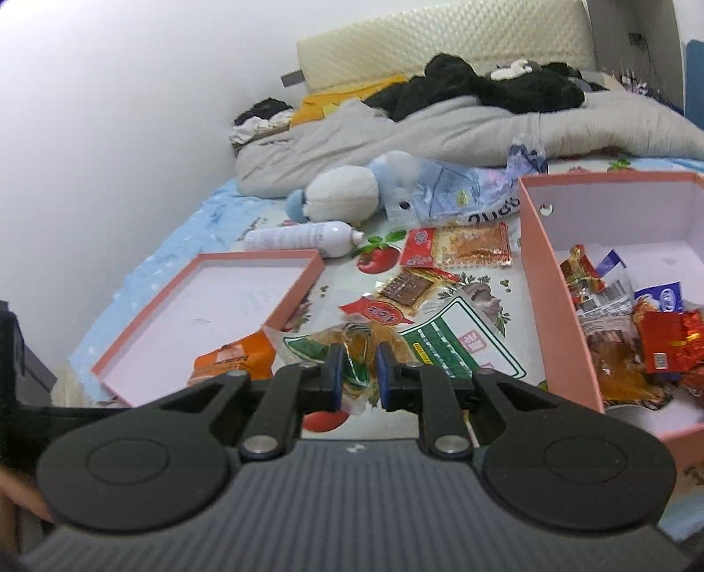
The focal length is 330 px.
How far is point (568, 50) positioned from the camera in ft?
3.995

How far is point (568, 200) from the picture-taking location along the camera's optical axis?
34.9 centimetres

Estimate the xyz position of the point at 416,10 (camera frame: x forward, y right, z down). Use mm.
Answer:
(1379, 337, -1494)

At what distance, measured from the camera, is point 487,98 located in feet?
2.516

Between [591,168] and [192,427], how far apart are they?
2.511ft

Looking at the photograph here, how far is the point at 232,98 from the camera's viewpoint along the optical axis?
180.6 centimetres

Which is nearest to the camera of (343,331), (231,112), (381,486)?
(381,486)

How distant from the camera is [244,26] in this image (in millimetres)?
1663

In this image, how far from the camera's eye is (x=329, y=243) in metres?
0.509

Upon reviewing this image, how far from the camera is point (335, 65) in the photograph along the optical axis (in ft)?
5.546

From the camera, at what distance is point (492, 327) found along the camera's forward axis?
1.107ft

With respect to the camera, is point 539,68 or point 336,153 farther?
point 539,68

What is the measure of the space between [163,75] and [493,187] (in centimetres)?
173.7

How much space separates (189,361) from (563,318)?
18.24 inches

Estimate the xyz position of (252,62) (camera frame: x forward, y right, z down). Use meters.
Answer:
(1.836, -0.721, -1.466)

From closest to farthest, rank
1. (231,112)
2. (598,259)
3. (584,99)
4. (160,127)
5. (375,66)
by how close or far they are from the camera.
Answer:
(598,259) < (584,99) < (160,127) < (375,66) < (231,112)

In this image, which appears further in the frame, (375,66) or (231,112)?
(231,112)

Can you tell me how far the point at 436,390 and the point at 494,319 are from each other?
0.298 meters

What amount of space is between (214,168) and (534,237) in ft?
6.047

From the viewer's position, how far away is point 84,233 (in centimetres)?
100.4

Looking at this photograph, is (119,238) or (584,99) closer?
(584,99)

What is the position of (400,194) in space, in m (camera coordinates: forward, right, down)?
(0.549, 0.074, -0.138)

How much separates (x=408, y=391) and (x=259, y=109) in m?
2.210
